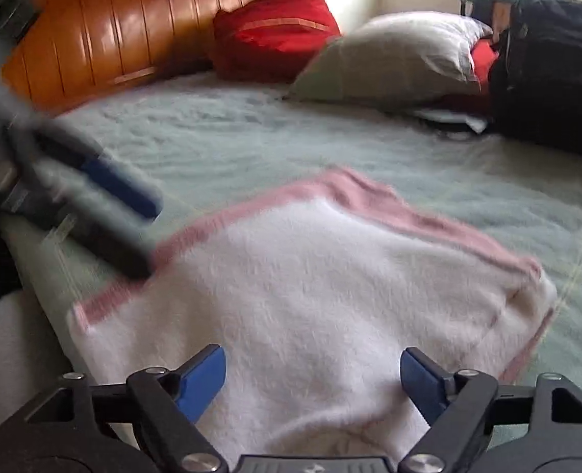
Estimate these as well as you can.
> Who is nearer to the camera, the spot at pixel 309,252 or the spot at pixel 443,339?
The spot at pixel 443,339.
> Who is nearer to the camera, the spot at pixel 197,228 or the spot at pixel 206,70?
The spot at pixel 197,228.
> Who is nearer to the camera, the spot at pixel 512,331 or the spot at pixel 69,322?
The spot at pixel 512,331.
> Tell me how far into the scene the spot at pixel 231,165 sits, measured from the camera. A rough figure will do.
19 inches.
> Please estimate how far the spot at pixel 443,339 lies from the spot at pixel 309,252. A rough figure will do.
4 inches.
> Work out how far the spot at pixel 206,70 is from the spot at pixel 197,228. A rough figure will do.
58 inches.
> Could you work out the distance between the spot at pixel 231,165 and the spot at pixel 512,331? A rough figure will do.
16 inches.
